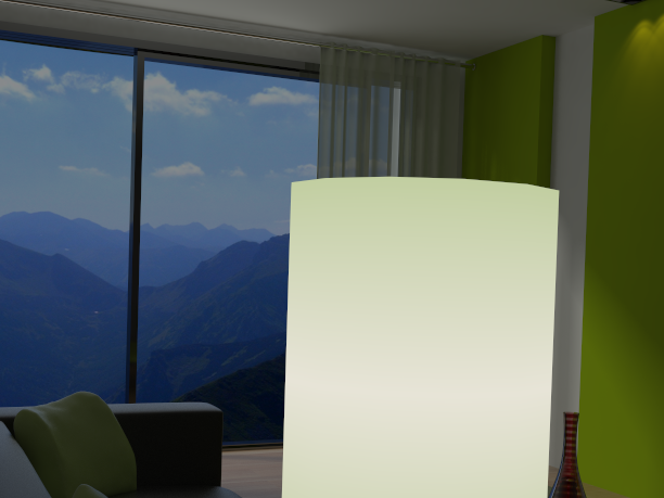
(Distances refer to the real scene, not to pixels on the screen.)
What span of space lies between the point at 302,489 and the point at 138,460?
8.75ft

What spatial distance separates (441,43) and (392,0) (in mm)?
1013

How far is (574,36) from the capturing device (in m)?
5.78

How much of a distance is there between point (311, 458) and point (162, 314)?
11.3 m

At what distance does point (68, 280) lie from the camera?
11.7m

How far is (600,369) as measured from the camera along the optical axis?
5.25 m

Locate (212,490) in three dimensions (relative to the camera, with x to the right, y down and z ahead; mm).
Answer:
(-424, 856, 3386)

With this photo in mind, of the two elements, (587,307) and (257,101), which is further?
(257,101)

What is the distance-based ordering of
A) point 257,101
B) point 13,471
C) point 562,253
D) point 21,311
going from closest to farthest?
point 13,471 < point 562,253 < point 21,311 < point 257,101

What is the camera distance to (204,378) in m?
12.1

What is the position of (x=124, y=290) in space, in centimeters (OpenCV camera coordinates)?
(-255, 51, 1192)

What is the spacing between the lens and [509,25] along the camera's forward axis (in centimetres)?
573

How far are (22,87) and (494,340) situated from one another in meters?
11.4

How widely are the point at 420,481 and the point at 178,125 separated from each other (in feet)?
37.9

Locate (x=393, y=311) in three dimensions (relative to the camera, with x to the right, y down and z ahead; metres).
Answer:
(0.06, 0.06, 0.87)

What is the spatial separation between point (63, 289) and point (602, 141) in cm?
799

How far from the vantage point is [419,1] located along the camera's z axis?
5.32m

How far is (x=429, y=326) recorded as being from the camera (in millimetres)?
872

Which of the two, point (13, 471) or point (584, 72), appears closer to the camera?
point (13, 471)

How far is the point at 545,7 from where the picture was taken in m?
5.31

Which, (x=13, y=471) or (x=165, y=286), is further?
(x=165, y=286)

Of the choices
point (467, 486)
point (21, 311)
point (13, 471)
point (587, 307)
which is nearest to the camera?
point (467, 486)

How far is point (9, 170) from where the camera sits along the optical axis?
1144 cm
